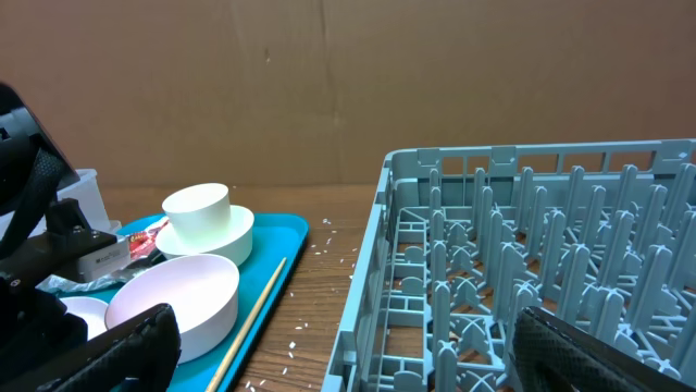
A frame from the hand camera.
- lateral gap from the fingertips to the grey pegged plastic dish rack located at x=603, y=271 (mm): right: 242
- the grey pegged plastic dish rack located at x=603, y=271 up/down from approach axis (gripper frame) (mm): down: 132
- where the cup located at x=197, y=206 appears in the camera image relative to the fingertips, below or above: above
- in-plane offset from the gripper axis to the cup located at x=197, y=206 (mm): left: 171, down: 109
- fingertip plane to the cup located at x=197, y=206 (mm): 289
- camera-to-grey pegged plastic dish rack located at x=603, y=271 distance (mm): 330
